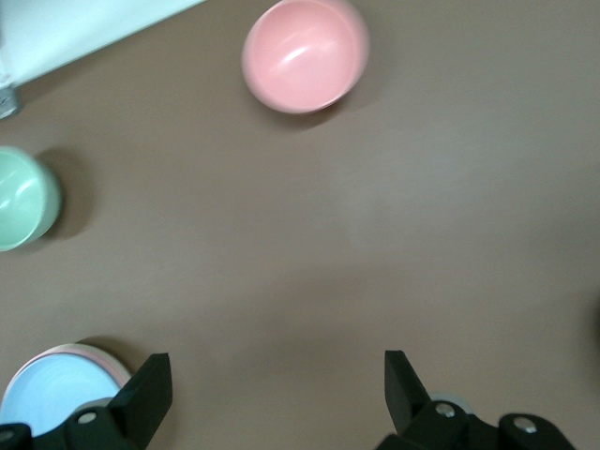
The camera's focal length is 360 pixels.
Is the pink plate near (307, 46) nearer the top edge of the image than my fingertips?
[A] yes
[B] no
A
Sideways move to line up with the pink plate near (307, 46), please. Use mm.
right by 20 mm
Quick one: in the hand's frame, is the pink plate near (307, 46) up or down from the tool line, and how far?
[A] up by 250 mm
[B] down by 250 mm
A
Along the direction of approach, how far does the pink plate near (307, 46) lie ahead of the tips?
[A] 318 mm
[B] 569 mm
A
